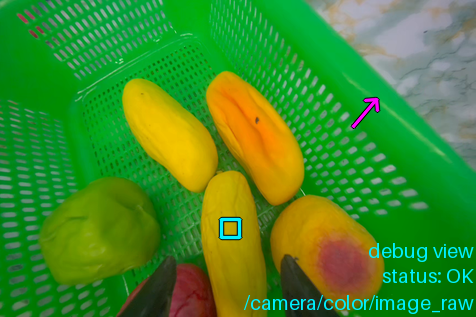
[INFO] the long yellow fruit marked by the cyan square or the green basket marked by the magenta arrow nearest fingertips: The long yellow fruit.
